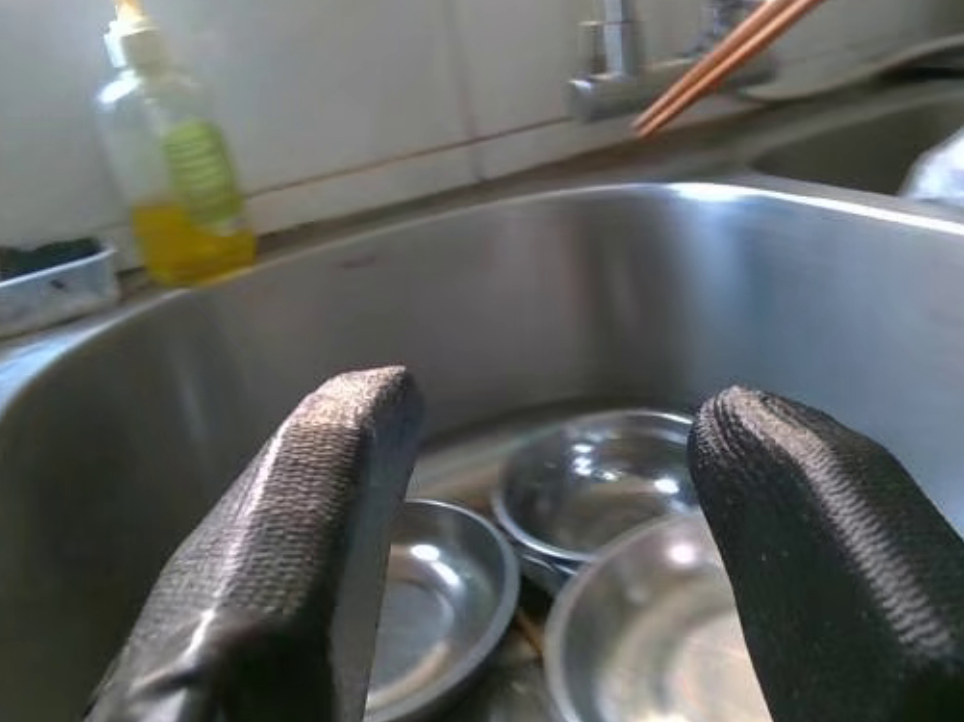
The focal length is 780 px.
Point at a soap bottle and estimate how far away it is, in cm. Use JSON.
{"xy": [166, 151], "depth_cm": 45.9}
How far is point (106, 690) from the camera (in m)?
0.060
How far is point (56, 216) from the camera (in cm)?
50.0
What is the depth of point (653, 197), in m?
0.531
